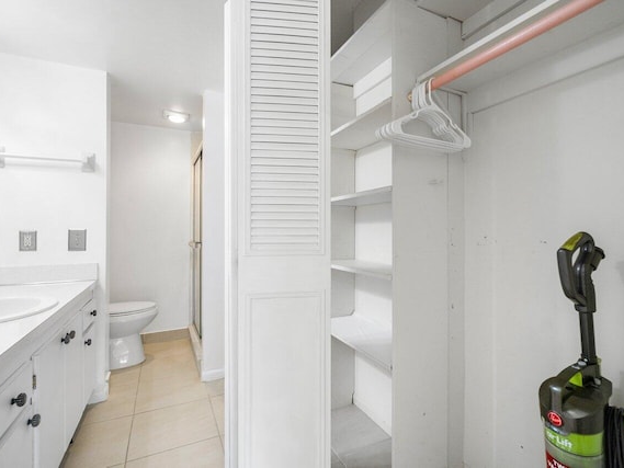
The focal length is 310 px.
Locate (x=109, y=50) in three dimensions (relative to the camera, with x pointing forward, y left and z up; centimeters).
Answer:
(209, 132, 119)

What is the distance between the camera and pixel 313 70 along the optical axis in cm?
109

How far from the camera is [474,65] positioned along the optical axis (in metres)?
1.16

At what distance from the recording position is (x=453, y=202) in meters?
1.51

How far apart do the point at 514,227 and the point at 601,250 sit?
0.38m

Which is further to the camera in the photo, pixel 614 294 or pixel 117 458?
pixel 117 458

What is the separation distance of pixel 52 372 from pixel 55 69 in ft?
6.68

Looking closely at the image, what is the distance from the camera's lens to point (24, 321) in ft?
4.07

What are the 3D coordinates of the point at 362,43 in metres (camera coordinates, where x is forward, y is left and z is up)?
(1.60, -0.26, 0.98)

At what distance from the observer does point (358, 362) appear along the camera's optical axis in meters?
2.11

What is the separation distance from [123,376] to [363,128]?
108 inches

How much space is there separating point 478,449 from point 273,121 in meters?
1.71

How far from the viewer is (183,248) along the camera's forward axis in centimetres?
366

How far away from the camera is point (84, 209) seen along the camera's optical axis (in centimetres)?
231

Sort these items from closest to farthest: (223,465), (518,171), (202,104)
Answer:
(518,171)
(223,465)
(202,104)

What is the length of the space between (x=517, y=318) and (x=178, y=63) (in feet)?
8.42

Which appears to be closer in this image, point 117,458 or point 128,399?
point 117,458

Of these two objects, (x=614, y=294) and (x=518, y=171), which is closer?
(x=614, y=294)

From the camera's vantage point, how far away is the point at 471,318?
1502 millimetres

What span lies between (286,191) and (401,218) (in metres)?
0.59

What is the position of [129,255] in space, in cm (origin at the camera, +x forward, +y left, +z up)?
(344, 195, -23)

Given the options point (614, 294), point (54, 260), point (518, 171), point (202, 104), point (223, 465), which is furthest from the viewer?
point (202, 104)

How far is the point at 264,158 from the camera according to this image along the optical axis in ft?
3.47
